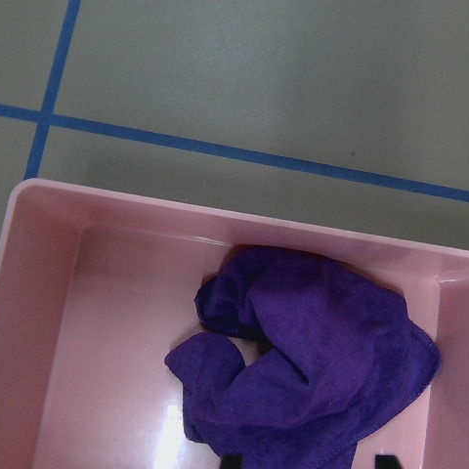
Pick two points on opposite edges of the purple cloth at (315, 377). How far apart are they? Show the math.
Real span ≈ 16.7 cm
Opposite edges: (200, 317), (391, 418)
Apparent span = √((391 − 200)² + (418 − 317)²) = 216 px
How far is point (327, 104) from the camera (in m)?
0.40
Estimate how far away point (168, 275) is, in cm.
36.6
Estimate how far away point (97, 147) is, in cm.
37.8
